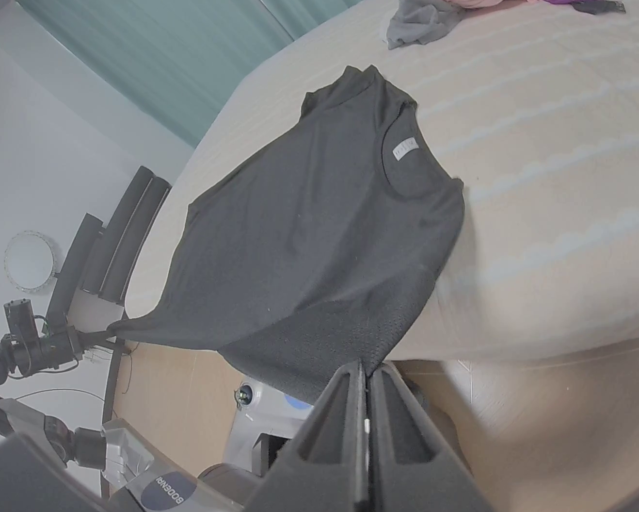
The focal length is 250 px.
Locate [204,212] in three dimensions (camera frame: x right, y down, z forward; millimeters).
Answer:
(-280, -101, 585)

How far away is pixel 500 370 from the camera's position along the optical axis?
429 millimetres

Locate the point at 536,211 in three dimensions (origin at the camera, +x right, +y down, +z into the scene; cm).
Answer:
(17.8, -3.4, 15.8)

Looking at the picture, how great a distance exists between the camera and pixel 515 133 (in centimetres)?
19.1

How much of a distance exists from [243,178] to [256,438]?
0.546 meters

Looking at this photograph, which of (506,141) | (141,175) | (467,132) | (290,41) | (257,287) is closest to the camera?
(506,141)

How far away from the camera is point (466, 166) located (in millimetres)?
217

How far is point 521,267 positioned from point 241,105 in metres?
1.136

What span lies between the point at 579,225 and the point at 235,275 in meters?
0.408

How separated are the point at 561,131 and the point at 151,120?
9.728ft

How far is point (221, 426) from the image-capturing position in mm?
877

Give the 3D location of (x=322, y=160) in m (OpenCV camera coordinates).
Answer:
(0.003, -0.144, 0.367)

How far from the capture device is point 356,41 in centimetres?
55.1

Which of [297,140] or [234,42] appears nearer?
[297,140]

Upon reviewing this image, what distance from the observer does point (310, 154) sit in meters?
0.395

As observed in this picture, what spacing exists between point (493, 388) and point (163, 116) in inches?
118.12

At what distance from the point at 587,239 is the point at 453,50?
1.238 ft

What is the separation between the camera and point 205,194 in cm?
62.8

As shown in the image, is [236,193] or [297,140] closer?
[297,140]

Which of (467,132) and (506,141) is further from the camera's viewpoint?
(467,132)

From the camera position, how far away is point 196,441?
0.936 metres

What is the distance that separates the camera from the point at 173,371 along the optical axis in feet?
4.162

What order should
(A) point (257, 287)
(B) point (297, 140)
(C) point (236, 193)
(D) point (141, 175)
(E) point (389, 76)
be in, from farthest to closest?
1. (D) point (141, 175)
2. (C) point (236, 193)
3. (B) point (297, 140)
4. (E) point (389, 76)
5. (A) point (257, 287)
